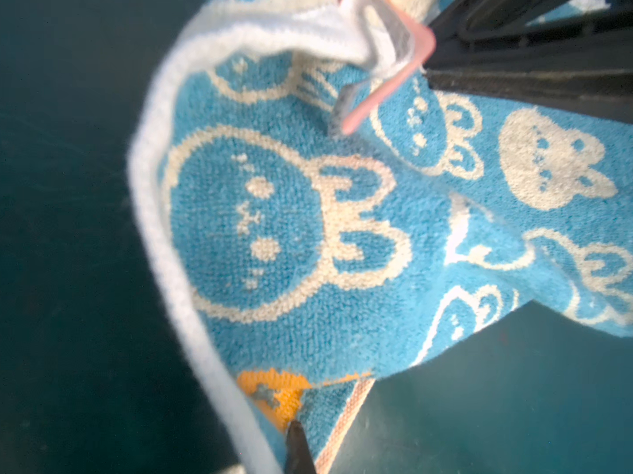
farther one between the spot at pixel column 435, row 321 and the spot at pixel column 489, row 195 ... the spot at pixel column 489, row 195
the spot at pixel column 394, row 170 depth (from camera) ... 10 cm
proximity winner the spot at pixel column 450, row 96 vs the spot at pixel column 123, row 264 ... the spot at pixel column 123, row 264
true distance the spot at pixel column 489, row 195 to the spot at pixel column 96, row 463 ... 17 cm
